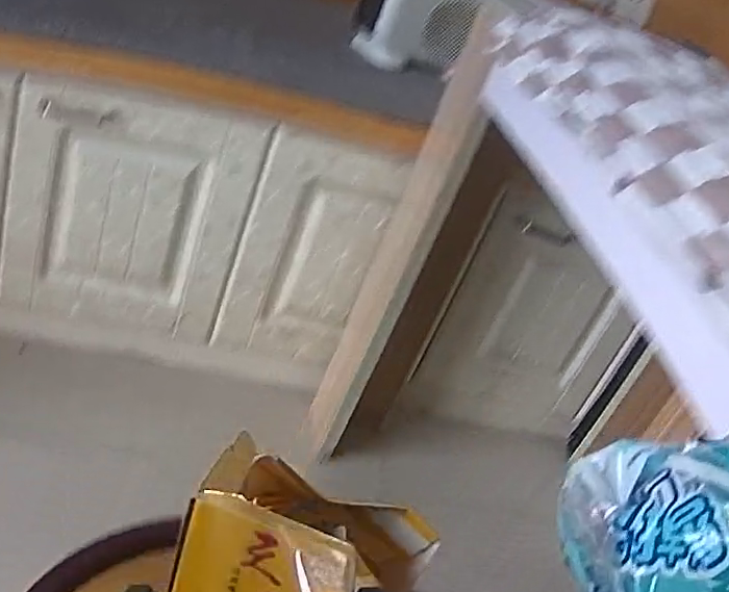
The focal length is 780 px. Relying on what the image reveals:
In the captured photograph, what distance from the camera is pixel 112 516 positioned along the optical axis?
0.943 m

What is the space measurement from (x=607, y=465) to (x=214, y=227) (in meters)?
0.952

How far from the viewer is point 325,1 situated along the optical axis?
140.7 cm

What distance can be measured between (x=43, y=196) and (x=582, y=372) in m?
0.932

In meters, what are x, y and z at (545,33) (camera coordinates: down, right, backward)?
(-0.239, 0.166, -0.665)

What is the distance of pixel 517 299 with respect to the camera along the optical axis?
1.230 metres

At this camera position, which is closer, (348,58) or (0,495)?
(0,495)

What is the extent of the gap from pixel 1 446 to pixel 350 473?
52.1 centimetres

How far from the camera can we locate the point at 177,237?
3.583 ft

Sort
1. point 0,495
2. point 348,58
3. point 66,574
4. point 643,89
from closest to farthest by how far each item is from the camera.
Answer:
point 66,574 → point 643,89 → point 0,495 → point 348,58

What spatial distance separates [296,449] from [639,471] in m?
1.024

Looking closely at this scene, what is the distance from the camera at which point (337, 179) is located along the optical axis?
3.524ft

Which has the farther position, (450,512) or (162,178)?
(450,512)

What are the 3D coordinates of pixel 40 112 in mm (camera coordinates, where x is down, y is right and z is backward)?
(-254, -415, -945)

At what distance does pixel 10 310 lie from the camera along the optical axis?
1117mm

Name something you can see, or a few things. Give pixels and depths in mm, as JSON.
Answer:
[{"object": "round bin", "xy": [91, 582], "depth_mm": 337}, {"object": "wrapper", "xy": [688, 539], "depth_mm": 165}, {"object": "tabletop", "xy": [725, 207], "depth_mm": 414}]

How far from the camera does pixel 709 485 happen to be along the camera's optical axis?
0.555 ft

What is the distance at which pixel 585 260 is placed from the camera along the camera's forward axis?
1.201 meters
